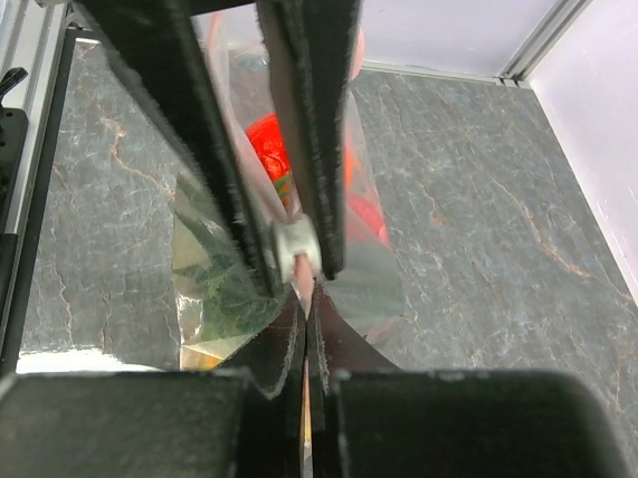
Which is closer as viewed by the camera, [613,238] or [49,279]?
[49,279]

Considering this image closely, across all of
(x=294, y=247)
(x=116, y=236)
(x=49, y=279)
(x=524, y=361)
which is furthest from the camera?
(x=524, y=361)

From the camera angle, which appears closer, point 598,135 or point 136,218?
point 136,218

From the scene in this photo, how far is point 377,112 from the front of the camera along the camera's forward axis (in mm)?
617

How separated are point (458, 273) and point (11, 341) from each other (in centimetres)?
46.0

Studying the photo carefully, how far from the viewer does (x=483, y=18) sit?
693 mm

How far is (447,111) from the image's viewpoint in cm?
65.8

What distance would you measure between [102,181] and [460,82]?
0.554m

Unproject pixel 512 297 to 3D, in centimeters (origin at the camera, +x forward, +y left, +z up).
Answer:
(52.6, -23.2, -7.0)

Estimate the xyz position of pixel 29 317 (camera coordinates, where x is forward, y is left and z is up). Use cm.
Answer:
(38.0, 25.5, -7.0)

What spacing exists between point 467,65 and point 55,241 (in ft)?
2.321

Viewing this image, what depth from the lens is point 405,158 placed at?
588 mm

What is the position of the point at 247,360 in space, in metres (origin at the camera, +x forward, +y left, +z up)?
(0.085, 0.014, -0.023)

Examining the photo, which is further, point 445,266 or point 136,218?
point 445,266

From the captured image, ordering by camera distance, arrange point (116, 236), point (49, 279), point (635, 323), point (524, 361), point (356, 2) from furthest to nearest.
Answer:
point (635, 323)
point (524, 361)
point (116, 236)
point (49, 279)
point (356, 2)

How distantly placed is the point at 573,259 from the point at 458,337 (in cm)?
22.6

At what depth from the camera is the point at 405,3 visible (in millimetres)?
653

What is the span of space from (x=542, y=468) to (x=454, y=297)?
497 mm

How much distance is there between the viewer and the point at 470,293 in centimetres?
51.4

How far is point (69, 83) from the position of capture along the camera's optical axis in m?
0.507

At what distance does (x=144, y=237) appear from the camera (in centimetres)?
44.1

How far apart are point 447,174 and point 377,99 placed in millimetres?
149

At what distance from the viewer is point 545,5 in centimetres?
68.6
